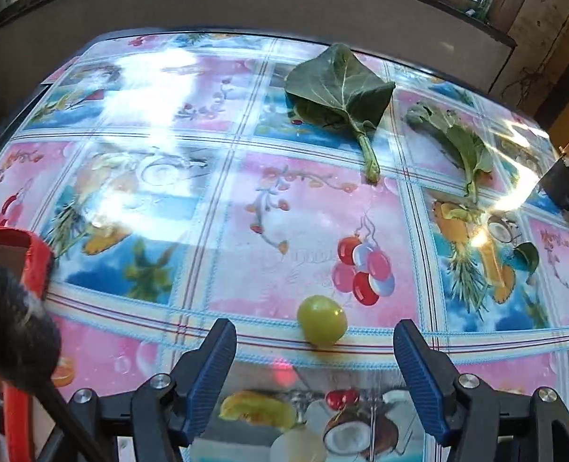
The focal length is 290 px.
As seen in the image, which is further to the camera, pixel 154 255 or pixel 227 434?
pixel 154 255

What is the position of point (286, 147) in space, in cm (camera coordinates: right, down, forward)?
(0.0, -6.6, 22.5)

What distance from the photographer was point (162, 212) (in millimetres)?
178

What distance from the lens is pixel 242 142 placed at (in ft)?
0.729

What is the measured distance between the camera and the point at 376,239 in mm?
184

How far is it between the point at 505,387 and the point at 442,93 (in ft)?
1.116

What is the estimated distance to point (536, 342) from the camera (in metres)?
0.150

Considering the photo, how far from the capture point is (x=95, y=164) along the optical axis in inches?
7.74

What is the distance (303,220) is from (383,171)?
0.090 meters

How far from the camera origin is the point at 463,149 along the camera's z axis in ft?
0.784

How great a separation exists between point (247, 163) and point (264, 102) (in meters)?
0.089

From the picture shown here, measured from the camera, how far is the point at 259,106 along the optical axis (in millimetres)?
254

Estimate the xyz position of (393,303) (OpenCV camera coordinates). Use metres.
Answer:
(0.064, 0.043, 0.159)

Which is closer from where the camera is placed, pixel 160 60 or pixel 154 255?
pixel 154 255

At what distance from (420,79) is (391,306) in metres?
0.309

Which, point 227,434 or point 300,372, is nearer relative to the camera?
point 227,434

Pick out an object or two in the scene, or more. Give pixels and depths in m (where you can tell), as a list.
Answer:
- green round fruit (321, 321): 0.131 m
- red-rimmed tray (36, 259)
- glossy fruit-print tablecloth (271, 221): 0.182 m

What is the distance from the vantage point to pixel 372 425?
0.119 metres
